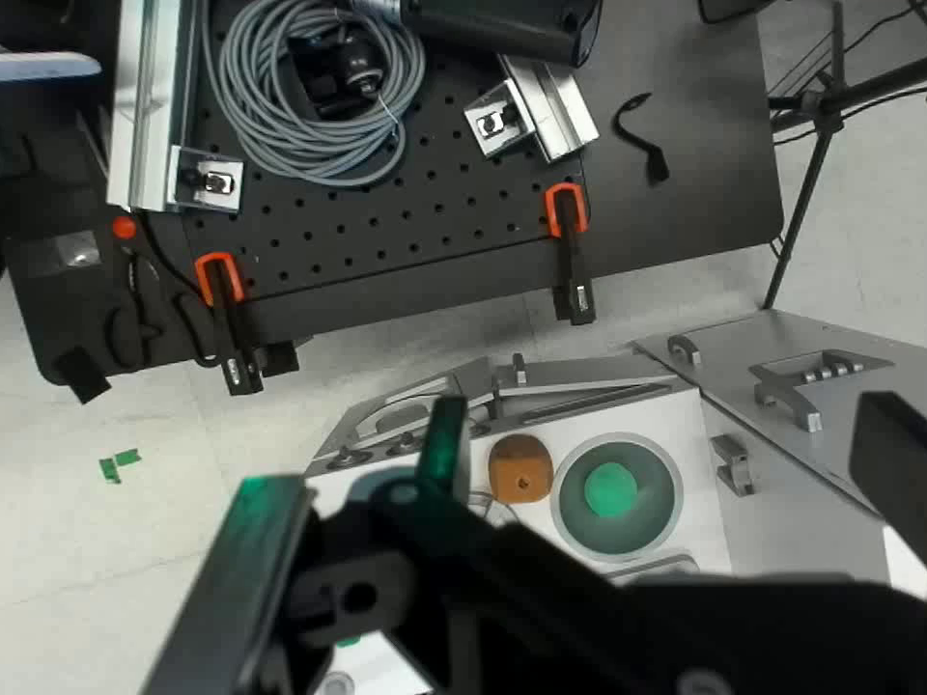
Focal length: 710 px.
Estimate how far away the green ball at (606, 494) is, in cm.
86.8
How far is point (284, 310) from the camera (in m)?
0.587
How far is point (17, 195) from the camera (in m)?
0.559
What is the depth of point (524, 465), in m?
0.811
